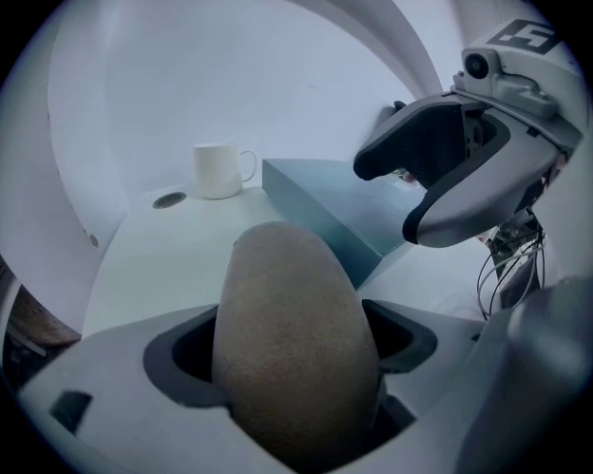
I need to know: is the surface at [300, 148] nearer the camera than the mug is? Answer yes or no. no
